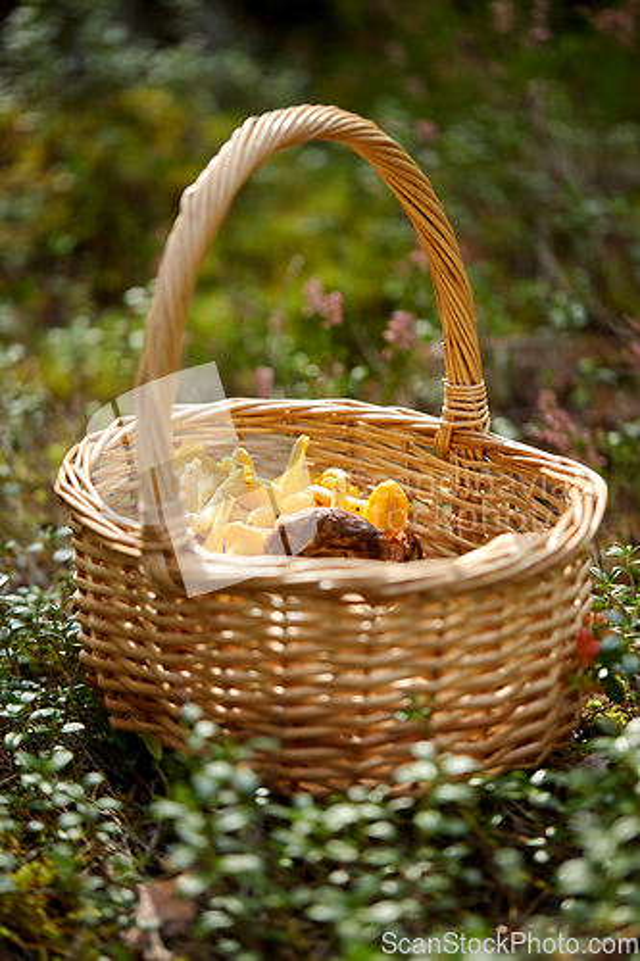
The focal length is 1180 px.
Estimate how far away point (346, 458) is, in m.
1.055
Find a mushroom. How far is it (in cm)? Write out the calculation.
Position in the image: (327, 535)
Opposite edges: (270, 533), (385, 539)
Size in the image = sqrt((385 - 270)**2 + (539 - 533)**2) = 115 px
Physical size ~ 8.6 cm
Depth = focal length * physical size / size in the image = 1180 * 8.6 / 115 = 88.2 cm
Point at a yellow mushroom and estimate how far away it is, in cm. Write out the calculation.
Position in the image: (387, 508)
Opposite edges: (387, 481), (389, 537)
Size in the image = sqrt((389 - 387)**2 + (537 - 481)**2) = 56 px
Physical size ~ 4.5 cm
Depth = focal length * physical size / size in the image = 1180 * 4.5 / 56 = 94.8 cm
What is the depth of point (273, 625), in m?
0.750
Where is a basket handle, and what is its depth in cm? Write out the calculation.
Position in the image: (214, 214)
Opposite edges: (156, 283), (456, 248)
Size in the image = sqrt((456 - 156)**2 + (283 - 248)**2) = 302 px
Physical size ~ 20.6 cm
Depth = focal length * physical size / size in the image = 1180 * 20.6 / 302 = 80.5 cm
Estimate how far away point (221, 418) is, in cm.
104.6
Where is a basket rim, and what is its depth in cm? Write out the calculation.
Position in the image: (348, 571)
Opposite edges: (56, 491), (594, 529)
Size in the image = sqrt((594 - 56)**2 + (529 - 491)**2) = 539 px
Physical size ~ 35.6 cm
Depth = focal length * physical size / size in the image = 1180 * 35.6 / 539 = 77.9 cm
